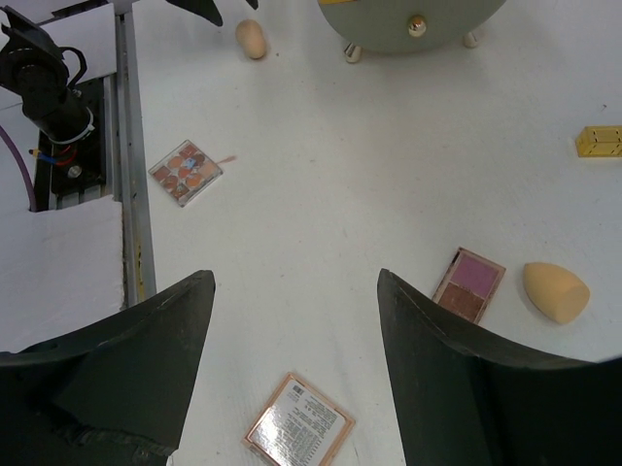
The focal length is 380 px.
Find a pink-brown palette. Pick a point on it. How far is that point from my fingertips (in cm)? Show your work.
Where the fingertips would meet: pixel (295, 281), depth ≈ 14.9 cm
Pink-brown palette: pixel (187, 170), depth ≈ 46.4 cm
Ahead = object depth − fingertip depth = 46.4 − 14.9 = 31.5 cm
Right of the fingertips ≈ -14.5 cm
Down from the fingertips ≈ -10.0 cm
Total distance = √(ahead² + right² + down²) = √(31.5² + (-14.5)² + (-10.0)²) = 36.1 cm
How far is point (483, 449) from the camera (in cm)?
6.6
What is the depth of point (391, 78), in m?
0.485
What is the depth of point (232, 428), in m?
0.333
